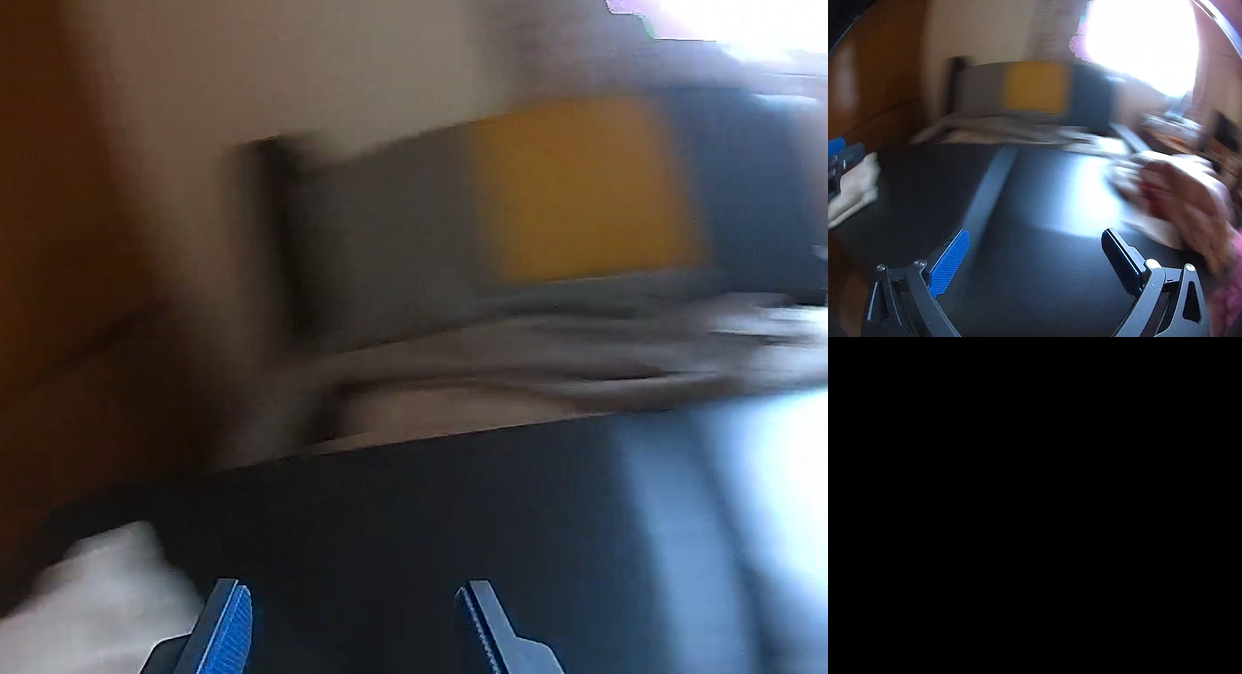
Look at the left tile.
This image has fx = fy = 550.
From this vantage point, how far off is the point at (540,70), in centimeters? The point at (540,70) sits about 109.4 centimeters away.
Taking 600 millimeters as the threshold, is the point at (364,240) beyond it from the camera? Yes.
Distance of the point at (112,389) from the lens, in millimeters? 1052 millimeters from the camera.
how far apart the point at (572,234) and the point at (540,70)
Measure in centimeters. I get 39.7 centimeters.
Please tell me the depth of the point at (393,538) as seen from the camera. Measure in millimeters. 487 millimeters.
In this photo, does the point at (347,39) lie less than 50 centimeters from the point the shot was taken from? No.
